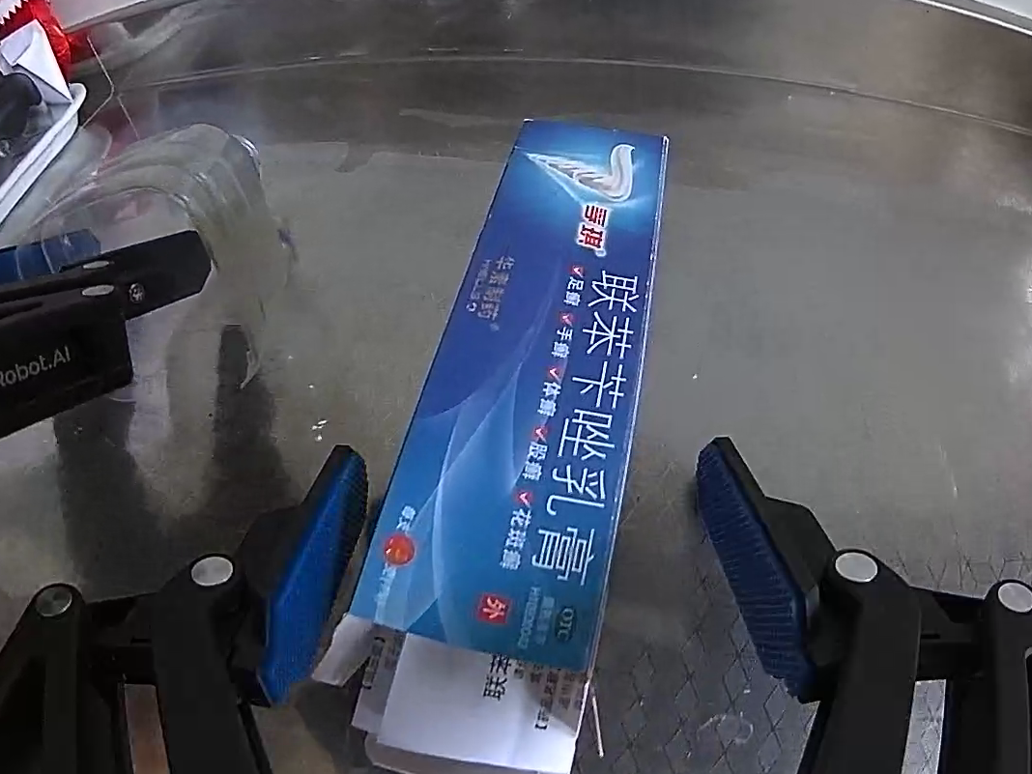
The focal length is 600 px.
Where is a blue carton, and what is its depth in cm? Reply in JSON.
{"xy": [492, 541], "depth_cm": 9.1}
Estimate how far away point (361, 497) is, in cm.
11.1
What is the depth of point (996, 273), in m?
0.147
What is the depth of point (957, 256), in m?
0.153
